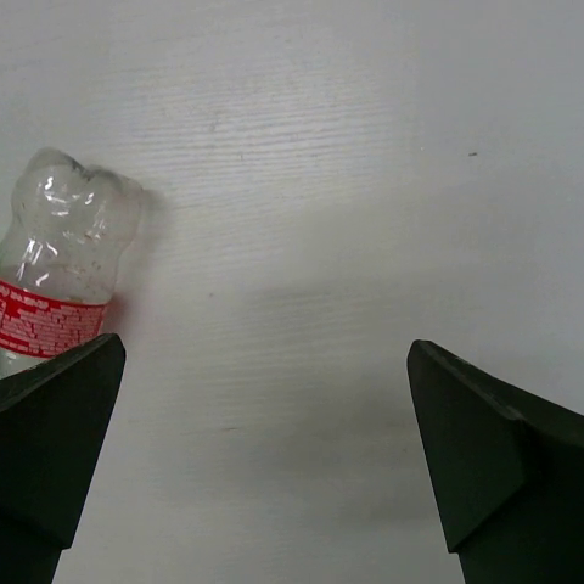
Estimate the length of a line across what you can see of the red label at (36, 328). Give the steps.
Real size ≈ 3.0 cm
Opposite edges: (30, 355), (45, 297)
Apparent size = √((45 − 30)² + (355 − 297)²) = 60 px
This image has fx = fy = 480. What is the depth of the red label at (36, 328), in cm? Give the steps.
Depth = focal length × real size ÷ apparent size = 480 × 3.0 ÷ 60 = 24.0 cm
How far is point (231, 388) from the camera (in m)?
0.28
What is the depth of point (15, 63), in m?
0.28
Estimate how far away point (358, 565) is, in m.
0.28
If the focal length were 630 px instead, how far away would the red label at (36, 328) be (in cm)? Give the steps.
Depth = focal length × real size ÷ apparent size = 630 × 3.0 ÷ 60 = 31.5 cm
